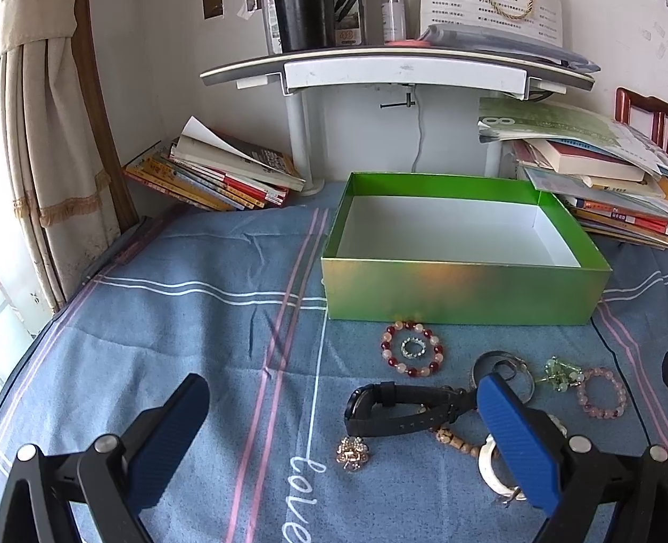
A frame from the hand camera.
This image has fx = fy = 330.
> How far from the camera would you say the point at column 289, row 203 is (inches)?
21.6 in.
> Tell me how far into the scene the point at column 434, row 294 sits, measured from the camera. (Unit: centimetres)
27.3 cm.
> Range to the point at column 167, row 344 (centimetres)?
30.1 cm.
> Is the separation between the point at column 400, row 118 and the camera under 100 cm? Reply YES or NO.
YES.
